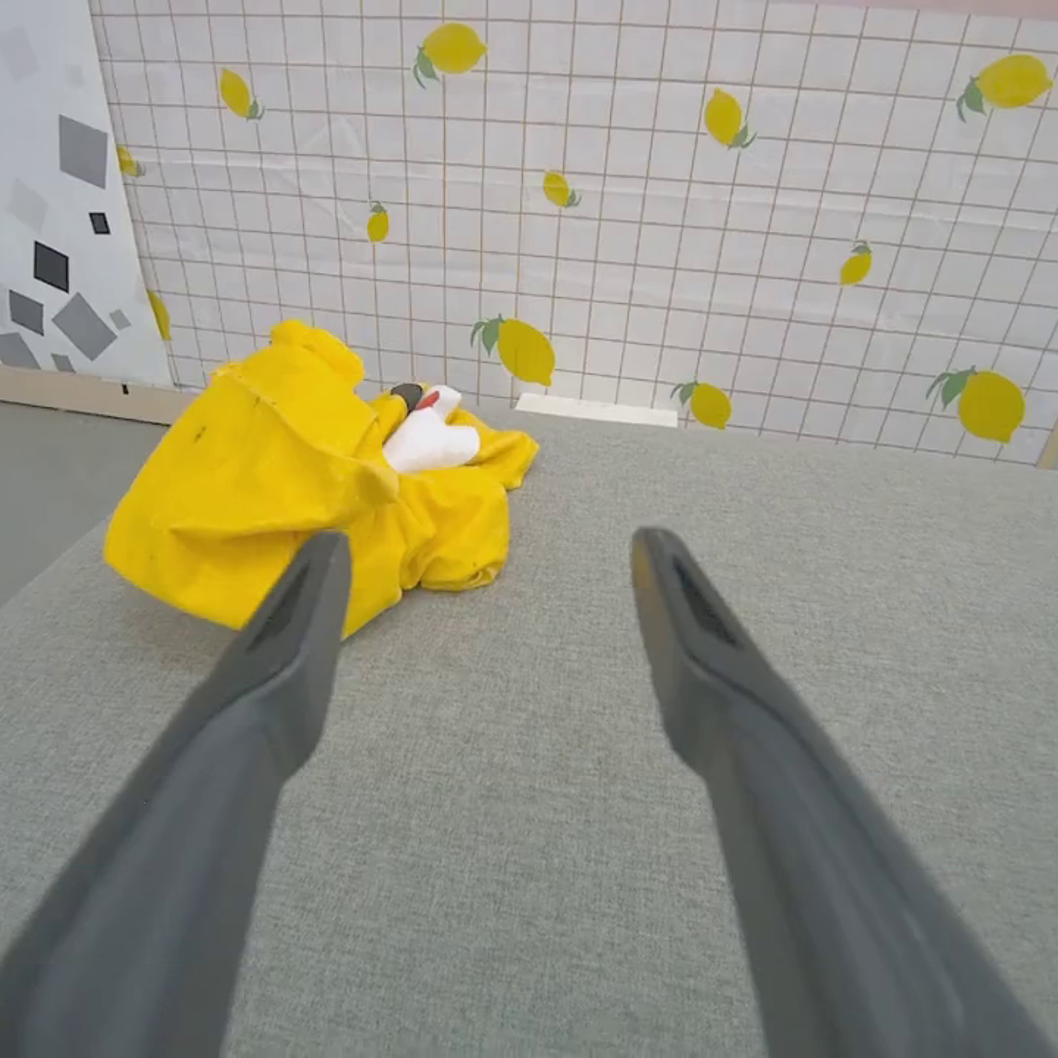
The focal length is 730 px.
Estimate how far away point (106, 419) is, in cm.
127.8
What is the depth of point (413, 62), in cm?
83.7
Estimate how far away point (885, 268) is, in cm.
83.1
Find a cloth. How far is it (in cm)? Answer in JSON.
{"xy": [268, 472], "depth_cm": 28.6}
